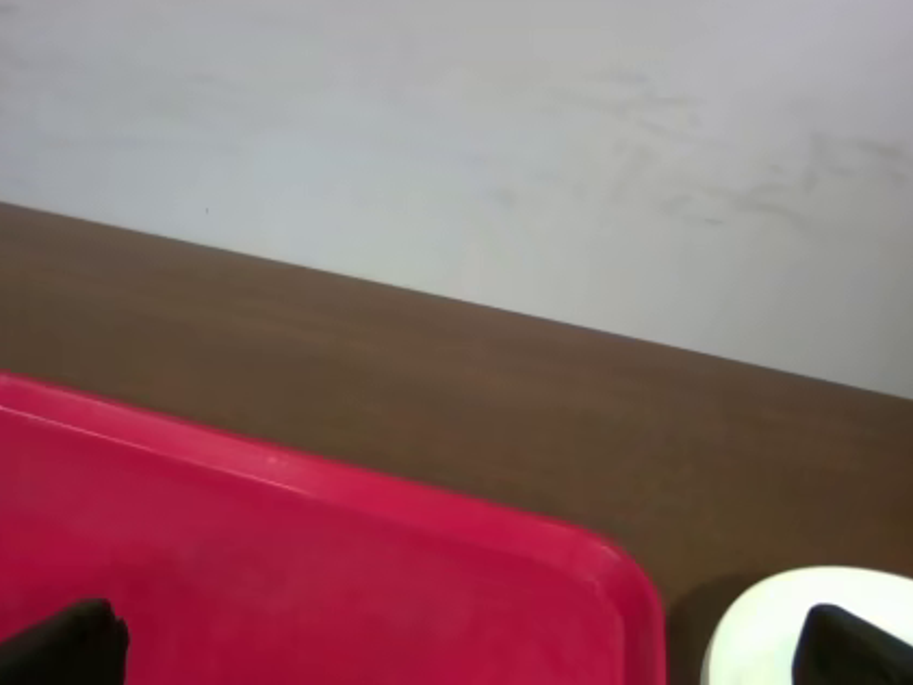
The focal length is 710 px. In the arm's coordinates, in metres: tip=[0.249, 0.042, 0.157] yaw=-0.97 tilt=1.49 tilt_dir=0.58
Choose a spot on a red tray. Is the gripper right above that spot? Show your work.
Red tray: at (387, 627)
Where the gripper would land: below the image
Error right in the image ~ -0.005 m
Error up in the image ~ 0.145 m
Image right, in the arm's axes = (cos(yaw), sin(yaw)) = (cos(-0.97), sin(-0.97)) = (0.565, -0.825)
Image up, in the arm's axes = (-sin(yaw), cos(yaw)) = (0.825, 0.565)
Move = error right * image right + error up * image up = -0.005 * (0.565, -0.825) + 0.145 * (0.825, 0.565) = (0.117, 0.086) m
Goal = tip + move = (0.249, 0.042) + (0.117, 0.086) = (0.366, 0.128) m
Distance to move = sqrt(0.117**2 + 0.086**2) = 0.145 m
Lined up (within 0.02 m)? 0.145 >= 0.02, so no
